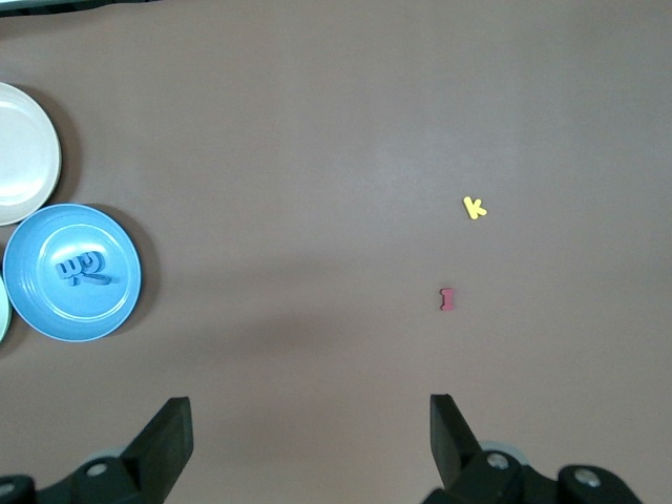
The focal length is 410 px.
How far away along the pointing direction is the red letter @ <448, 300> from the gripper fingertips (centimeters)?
41.1 centimeters
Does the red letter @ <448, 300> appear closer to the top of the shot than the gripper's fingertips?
yes
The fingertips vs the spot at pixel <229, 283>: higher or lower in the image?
lower
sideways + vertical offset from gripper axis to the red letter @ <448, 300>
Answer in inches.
6.8 inches right, 2.2 inches down
